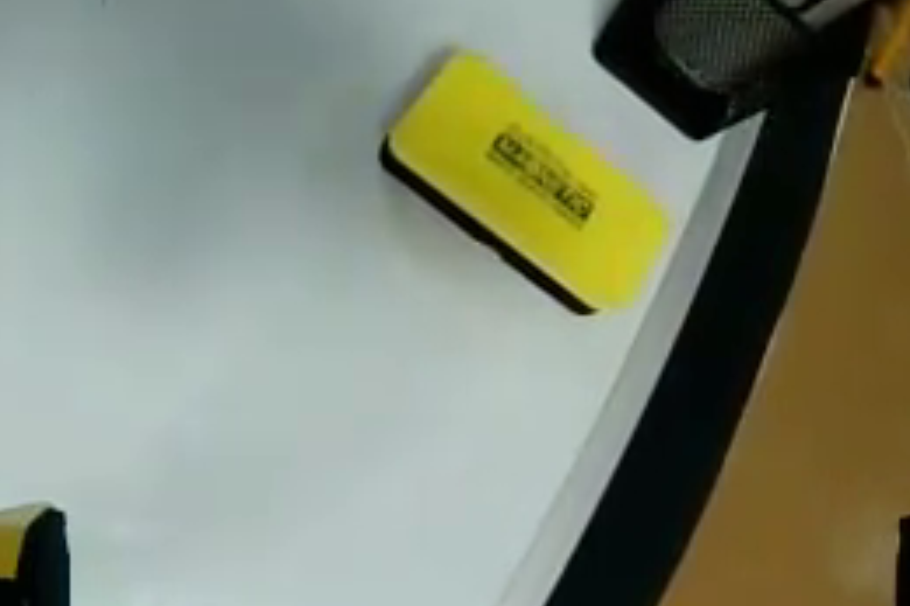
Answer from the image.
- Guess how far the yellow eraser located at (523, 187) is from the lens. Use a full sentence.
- Seen from the camera, the yellow eraser located at (523, 187) lies at a depth of 27.1 centimeters.
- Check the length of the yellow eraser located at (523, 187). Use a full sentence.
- Measured along its longest side, the yellow eraser located at (523, 187) is about 11.1 centimeters.
